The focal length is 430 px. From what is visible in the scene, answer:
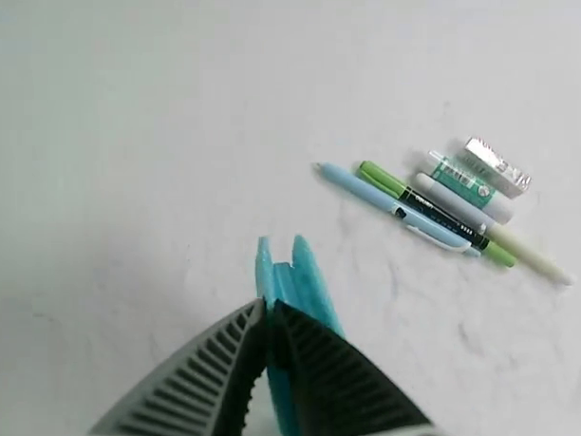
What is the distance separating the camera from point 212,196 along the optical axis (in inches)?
13.44

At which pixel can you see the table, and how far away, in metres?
(130,107), 0.358 metres

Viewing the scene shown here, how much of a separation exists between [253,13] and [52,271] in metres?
0.275

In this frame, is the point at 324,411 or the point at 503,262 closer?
the point at 324,411

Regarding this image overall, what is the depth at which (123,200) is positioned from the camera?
13.19 inches

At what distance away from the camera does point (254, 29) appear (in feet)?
1.271

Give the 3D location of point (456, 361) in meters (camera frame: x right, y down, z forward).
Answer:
(0.123, 0.106, 0.318)

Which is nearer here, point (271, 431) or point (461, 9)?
point (271, 431)

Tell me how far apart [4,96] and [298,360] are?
365 mm

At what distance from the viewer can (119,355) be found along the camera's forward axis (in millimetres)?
301

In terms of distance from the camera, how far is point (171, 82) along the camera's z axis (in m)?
0.367

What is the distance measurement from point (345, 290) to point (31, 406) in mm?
230

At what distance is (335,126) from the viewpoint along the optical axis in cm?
36.7

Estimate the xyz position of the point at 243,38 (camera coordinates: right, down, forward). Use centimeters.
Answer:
(-4.2, -15.9, 38.4)

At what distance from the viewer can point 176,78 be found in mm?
369

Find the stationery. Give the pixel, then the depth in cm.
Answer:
[442, 207], 35.1 cm

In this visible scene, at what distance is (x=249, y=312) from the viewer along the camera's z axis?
0.424 ft

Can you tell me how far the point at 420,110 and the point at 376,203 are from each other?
3.88 inches

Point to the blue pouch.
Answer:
(305, 279)
